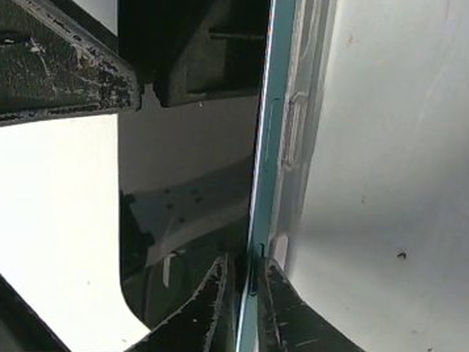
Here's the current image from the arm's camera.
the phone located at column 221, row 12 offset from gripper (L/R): 7 millimeters to the left
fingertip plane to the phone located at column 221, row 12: 42 millimeters
